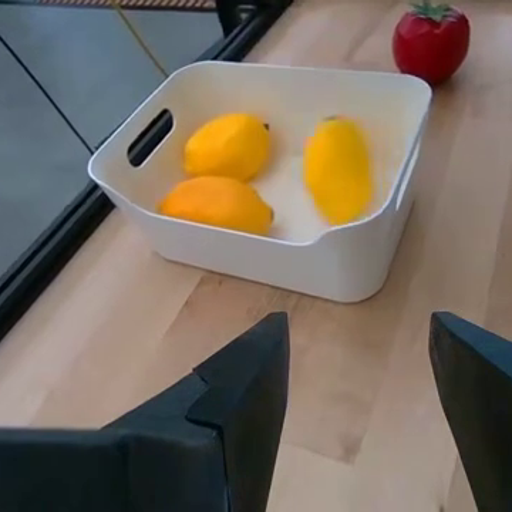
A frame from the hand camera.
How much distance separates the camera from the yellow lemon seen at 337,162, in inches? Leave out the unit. 12.2
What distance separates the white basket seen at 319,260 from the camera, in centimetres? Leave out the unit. 25.9
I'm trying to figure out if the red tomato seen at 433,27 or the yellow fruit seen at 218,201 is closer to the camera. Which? yellow fruit
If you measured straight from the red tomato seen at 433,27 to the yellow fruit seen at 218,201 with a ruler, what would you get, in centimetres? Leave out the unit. 24.3
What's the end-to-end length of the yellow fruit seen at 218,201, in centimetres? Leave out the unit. 6.7
